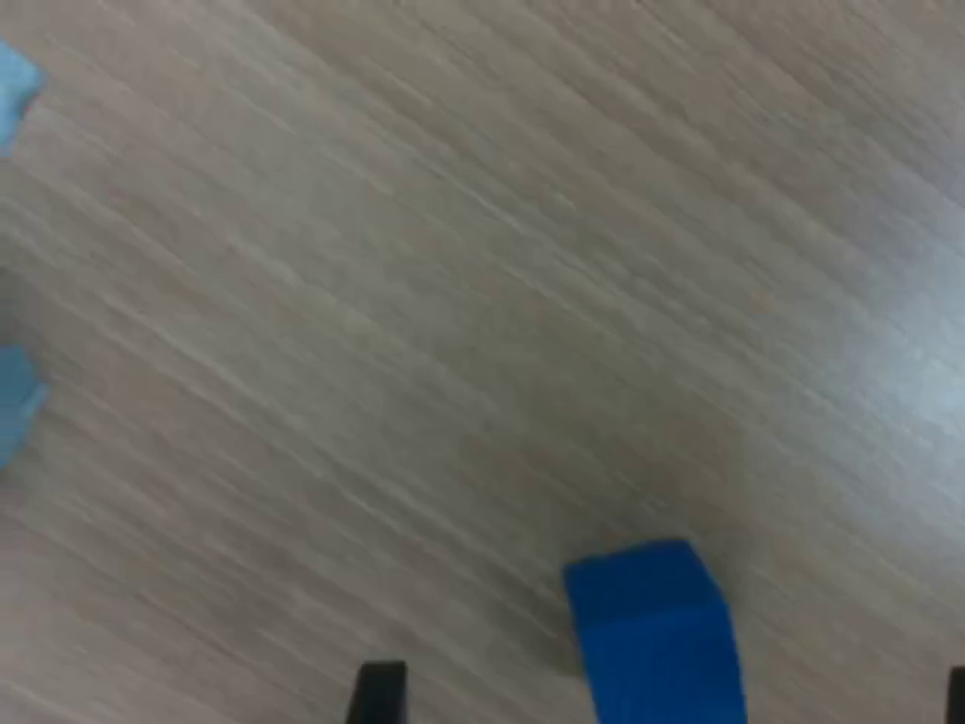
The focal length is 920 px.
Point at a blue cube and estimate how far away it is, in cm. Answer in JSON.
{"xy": [655, 632], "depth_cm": 15.7}
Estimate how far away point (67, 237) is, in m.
0.162
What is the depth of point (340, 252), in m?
0.165
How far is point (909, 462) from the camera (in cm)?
17.9
